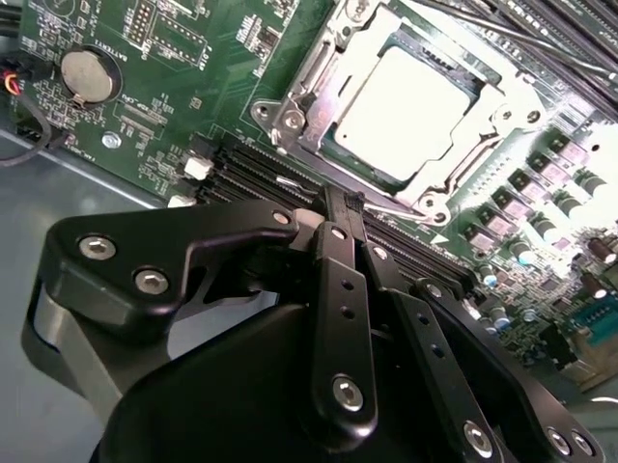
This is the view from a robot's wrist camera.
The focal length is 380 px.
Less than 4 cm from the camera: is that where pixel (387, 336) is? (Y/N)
N
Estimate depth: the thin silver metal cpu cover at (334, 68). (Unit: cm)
Looks like 14.1 cm.
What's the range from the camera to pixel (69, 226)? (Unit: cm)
7.3 cm from the camera.
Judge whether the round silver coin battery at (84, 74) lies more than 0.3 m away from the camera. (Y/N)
N
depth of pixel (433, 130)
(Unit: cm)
Around 15.1 cm.
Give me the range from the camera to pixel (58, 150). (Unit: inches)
That's 6.7 in.
